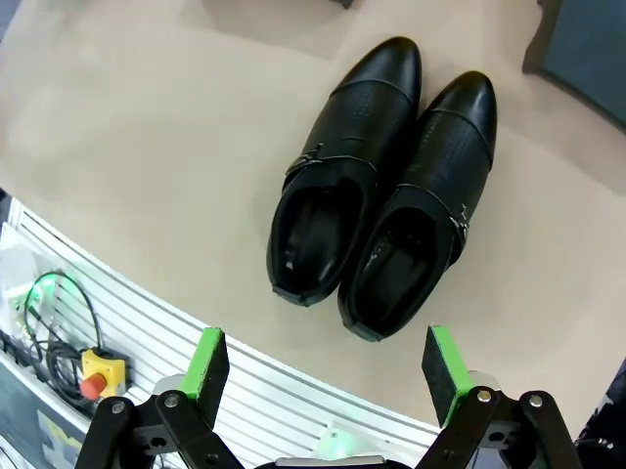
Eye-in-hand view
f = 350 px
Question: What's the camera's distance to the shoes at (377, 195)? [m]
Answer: 0.259 m

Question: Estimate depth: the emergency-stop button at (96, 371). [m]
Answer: 0.512 m

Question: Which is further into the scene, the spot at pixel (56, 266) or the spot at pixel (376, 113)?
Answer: The spot at pixel (56, 266)

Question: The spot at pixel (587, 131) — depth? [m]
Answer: 0.301 m

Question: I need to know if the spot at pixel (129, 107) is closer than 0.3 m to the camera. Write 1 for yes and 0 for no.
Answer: 0

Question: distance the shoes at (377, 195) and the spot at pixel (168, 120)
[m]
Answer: 0.271 m

